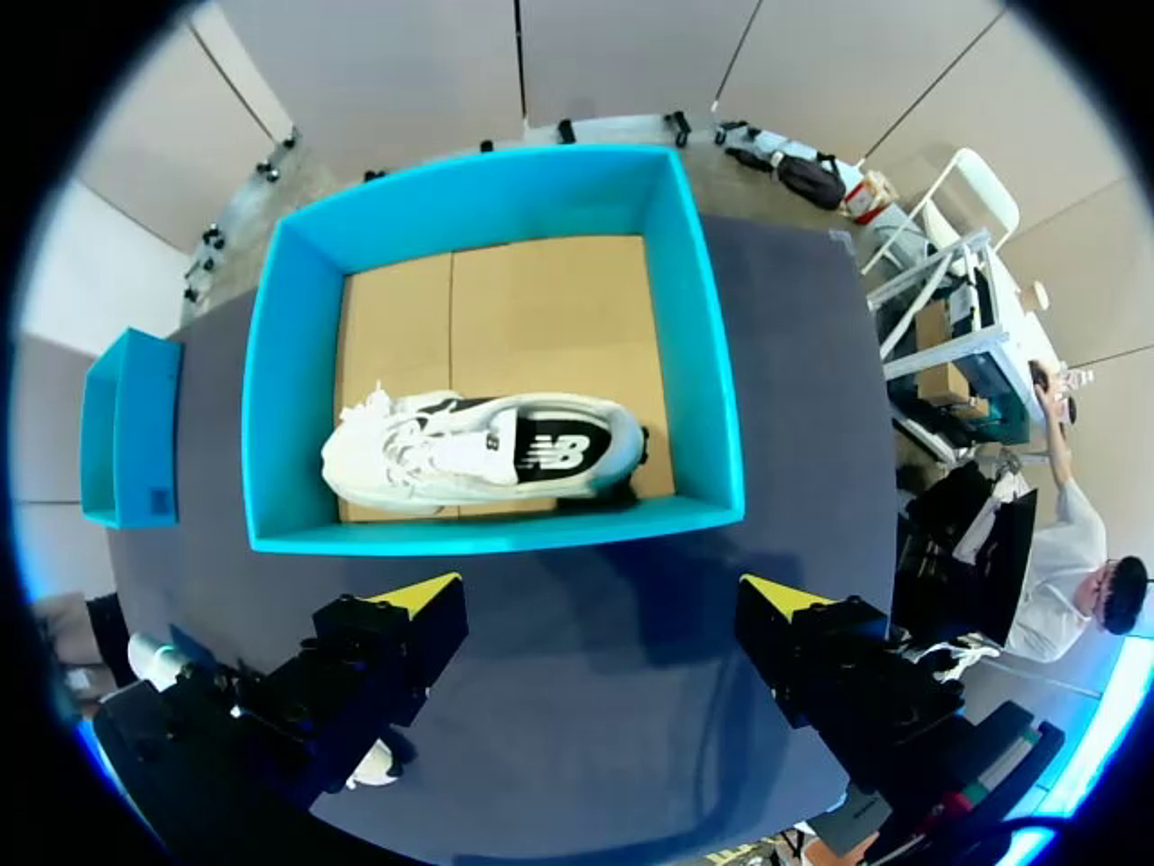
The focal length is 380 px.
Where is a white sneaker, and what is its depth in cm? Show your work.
Position in the image: (489, 450)
Endpoints: (482, 504), (485, 399)
Span in the image = sqrt((485 - 482)**2 + (504 - 399)**2) = 105 px
Real span ~ 7.5 cm
Depth = focal length * real span / span in the image = 380 * 7.5 / 105 = 27.1 cm
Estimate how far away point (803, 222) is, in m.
1.297
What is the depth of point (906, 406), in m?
1.043
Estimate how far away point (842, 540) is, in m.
0.379
